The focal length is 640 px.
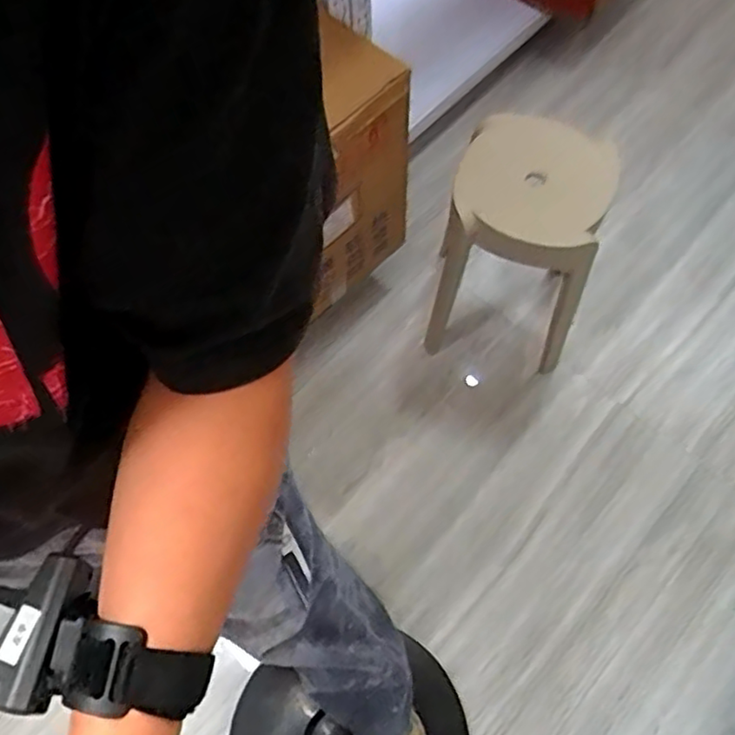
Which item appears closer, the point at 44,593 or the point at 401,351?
the point at 44,593

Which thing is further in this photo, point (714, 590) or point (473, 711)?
point (714, 590)

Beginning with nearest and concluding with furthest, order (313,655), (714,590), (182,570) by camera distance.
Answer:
(182,570)
(313,655)
(714,590)

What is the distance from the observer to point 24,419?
26.8 cm

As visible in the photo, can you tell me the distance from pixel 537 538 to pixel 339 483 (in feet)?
1.298

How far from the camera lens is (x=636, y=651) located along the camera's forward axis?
121.8 cm

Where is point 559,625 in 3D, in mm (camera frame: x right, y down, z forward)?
(352, 475, 1181)

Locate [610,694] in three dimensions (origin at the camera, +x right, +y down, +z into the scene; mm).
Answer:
(445, 600, 1178)

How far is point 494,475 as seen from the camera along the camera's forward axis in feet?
4.140

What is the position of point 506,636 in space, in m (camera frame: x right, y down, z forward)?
(0.255, 0.492, 1.175)

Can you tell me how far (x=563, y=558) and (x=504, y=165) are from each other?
730 millimetres

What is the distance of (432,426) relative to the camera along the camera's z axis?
4.371ft

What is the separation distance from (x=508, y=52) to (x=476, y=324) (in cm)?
72.8

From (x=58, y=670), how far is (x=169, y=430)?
116mm

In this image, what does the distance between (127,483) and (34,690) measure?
3.83 inches

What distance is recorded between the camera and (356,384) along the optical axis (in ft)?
4.580

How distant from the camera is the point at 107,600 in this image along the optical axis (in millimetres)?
299

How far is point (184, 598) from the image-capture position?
0.289m

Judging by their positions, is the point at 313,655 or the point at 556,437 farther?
the point at 556,437

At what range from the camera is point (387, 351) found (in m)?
1.432

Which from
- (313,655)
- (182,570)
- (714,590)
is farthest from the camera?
(714,590)

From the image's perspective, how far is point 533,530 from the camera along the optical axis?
1216mm

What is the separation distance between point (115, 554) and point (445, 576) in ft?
3.273
